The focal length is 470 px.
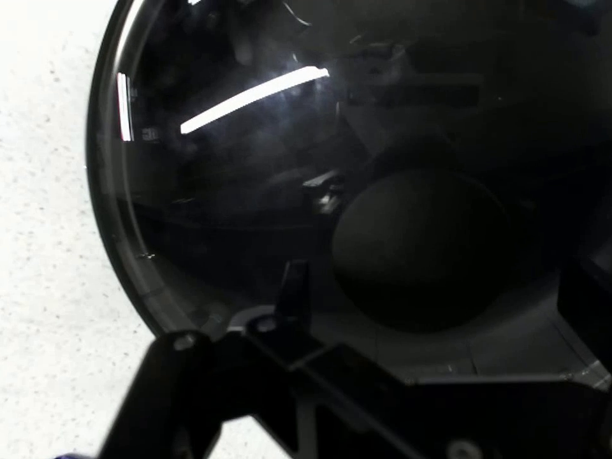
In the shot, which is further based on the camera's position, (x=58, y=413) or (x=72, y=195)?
(x=58, y=413)

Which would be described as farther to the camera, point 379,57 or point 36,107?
point 36,107

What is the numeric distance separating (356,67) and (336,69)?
0.01 m

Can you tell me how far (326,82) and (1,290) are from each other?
0.821ft

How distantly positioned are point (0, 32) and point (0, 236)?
0.399 feet

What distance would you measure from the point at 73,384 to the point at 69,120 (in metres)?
0.19

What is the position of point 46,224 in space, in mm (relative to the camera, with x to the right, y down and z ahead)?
(-157, -3, 299)

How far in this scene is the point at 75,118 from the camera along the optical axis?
0.27m

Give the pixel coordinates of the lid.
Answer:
[222,185]

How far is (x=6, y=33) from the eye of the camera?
0.26m

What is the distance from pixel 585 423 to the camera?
77mm

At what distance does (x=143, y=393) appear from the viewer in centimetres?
9.3

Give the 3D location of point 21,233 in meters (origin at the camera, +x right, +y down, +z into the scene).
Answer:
(-0.174, 0.002, 0.304)

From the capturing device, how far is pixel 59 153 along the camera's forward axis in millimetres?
280

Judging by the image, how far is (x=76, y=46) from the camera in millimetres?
257

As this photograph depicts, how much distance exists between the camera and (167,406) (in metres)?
0.09

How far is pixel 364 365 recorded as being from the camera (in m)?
0.09

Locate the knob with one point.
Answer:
[419,248]
